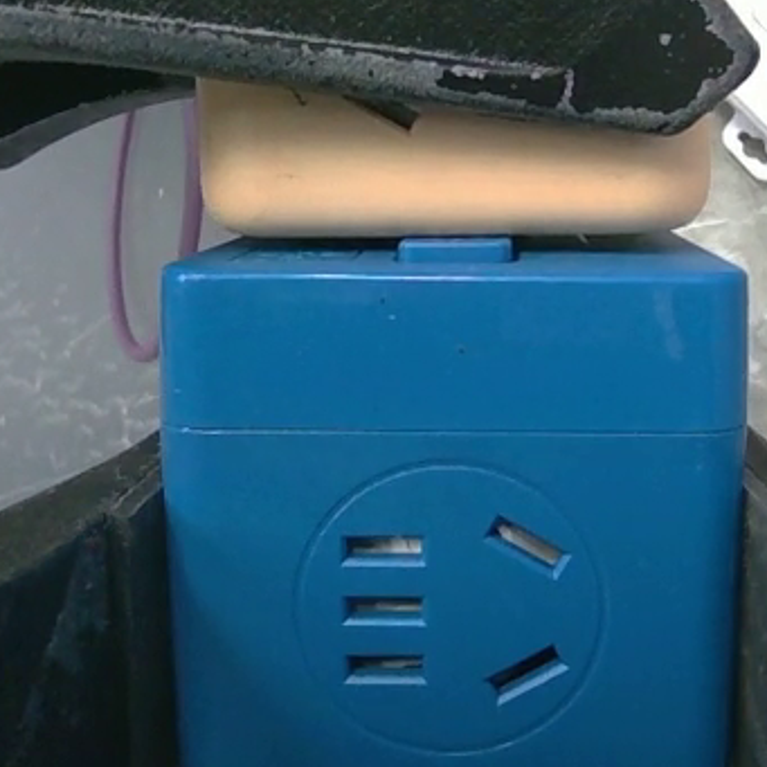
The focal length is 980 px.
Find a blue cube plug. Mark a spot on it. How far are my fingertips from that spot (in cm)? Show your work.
Where the fingertips would meet: pixel (470, 406), depth ≈ 14.9 cm
Blue cube plug: pixel (448, 581), depth ≈ 9.7 cm
Forward = object depth − fingertip depth = 9.7 − 14.9 = -5.2 cm
Right of the fingertips ≈ 0.0 cm
Down from the fingertips ≈ 1.1 cm
Distance = √(forward² + right² + down²) = √((-5.2)² + 0.0² + 1.1²) = 5.3 cm
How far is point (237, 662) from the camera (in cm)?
9.8
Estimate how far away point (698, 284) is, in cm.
9.6
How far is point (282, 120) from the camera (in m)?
0.101
